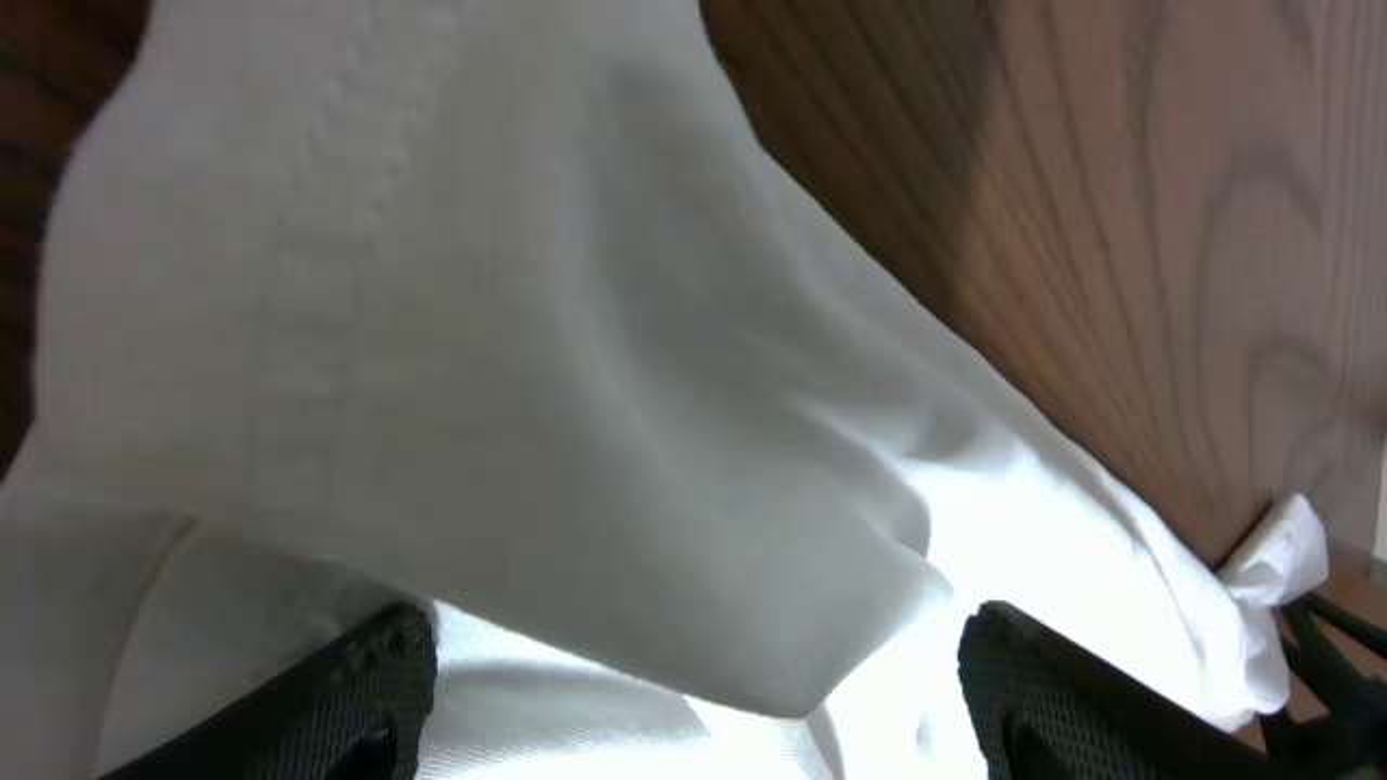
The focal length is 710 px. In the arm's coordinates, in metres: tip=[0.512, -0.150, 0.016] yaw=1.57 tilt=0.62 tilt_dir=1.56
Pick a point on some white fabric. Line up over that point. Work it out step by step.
White fabric: pixel (473, 339)
Spot straight below the gripper: (635, 579)
Gap right in the picture ≈ -0.018 m
Gap up in the picture ≈ 0.042 m
Picture right, in the arm's axes = (cos(yaw), sin(yaw)) = (cos(1.57), sin(1.57)) = (0.001, 1.000)
Picture up, in the arm's axes = (-sin(yaw), cos(yaw)) = (-1.000, 0.001)
Move = gap right · picture right + gap up · picture up = -0.018 · (0.001, 1.000) + 0.042 · (-1.000, 0.001) = (-0.042, -0.018) m
New position = tip + move = (0.512, -0.150) + (-0.042, -0.018) = (0.470, -0.168) m
Distance to move = √((-0.042)² + (-0.018)²) = 0.046 m
Lined up already (within 0.02 m)? 0.046 ≥ 0.02, so no
